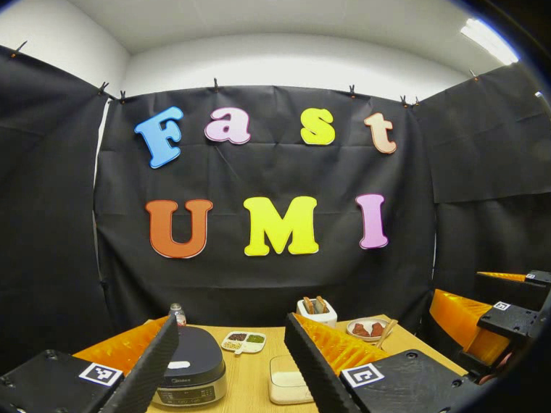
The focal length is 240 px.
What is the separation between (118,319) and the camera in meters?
0.83

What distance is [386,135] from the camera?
1.10m

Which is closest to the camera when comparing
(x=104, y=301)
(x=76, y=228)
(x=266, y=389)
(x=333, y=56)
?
(x=266, y=389)

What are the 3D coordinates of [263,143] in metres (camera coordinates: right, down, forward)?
(-0.050, -0.346, 1.071)

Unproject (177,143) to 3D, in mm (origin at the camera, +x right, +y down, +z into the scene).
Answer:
(-469, -362, 1020)

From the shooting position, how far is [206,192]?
101.4 cm

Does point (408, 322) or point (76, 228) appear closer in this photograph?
point (76, 228)

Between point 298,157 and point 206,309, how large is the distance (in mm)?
897

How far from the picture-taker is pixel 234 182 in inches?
40.87

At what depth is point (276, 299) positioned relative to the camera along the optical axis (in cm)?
94.6

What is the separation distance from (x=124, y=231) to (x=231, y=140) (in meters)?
0.71

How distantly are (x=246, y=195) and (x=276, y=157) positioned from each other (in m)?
0.25

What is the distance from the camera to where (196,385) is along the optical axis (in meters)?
0.29

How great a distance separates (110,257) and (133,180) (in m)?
0.45

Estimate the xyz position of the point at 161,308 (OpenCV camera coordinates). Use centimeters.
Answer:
(-51.1, 53.3, 86.9)

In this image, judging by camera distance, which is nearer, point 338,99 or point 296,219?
point 296,219

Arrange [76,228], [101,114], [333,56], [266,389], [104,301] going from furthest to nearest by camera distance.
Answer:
[333,56] → [101,114] → [104,301] → [76,228] → [266,389]

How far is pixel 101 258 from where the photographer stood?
0.85 meters

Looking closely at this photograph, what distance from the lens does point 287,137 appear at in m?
1.09

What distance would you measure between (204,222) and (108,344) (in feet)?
3.10

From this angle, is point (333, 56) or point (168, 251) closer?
point (168, 251)

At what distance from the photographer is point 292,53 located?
1315mm

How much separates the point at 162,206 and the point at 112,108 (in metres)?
0.76
